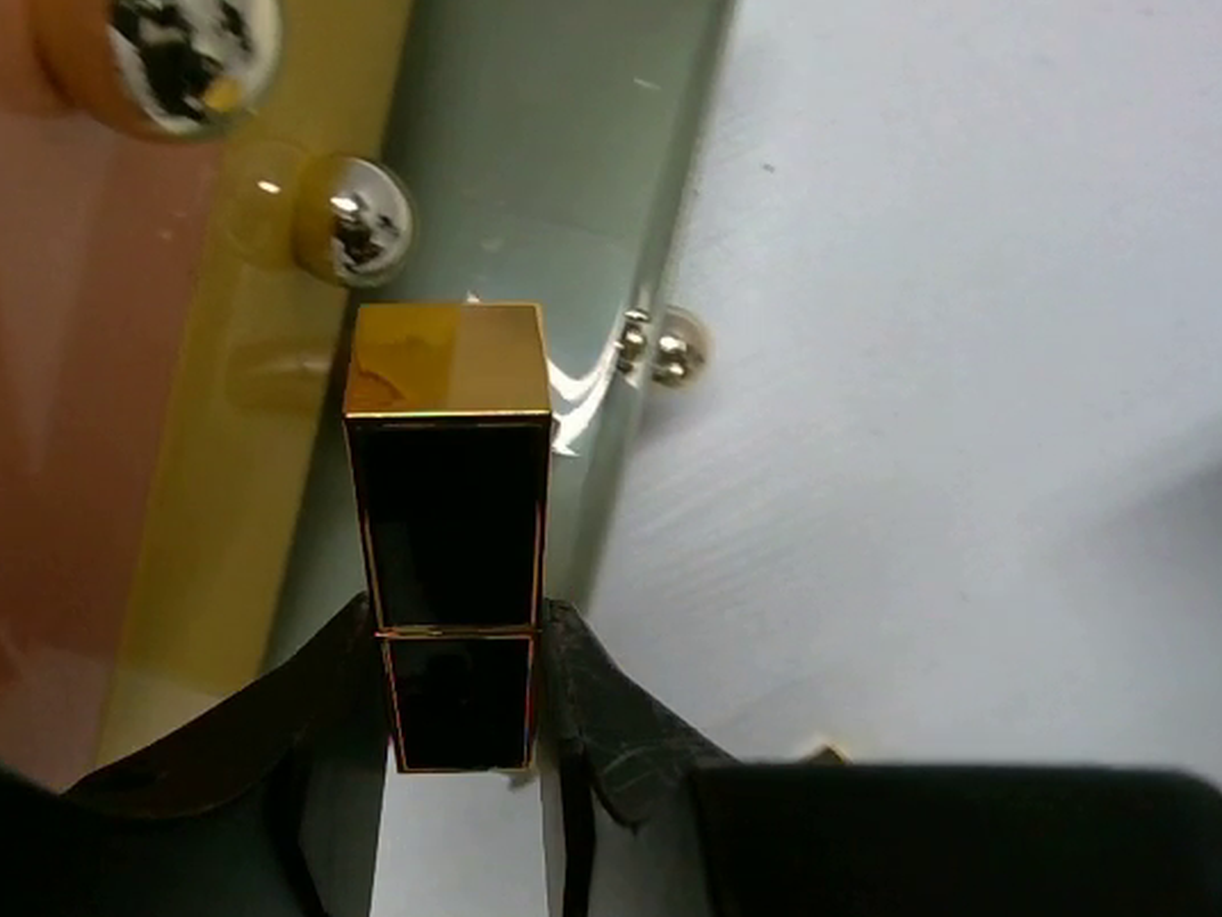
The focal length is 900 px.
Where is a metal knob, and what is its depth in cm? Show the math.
Pixel: (163, 46)
Edge pixels: (42, 51), (279, 51)
Size in the image = 279 - 42 = 237 px
Actual size ≈ 2.2 cm
Distance = focal length · actual size / size in the image = 900 · 2.2 / 237 = 8.4 cm
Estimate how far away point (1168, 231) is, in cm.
28.2
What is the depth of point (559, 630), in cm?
12.7
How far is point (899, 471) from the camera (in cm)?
29.2
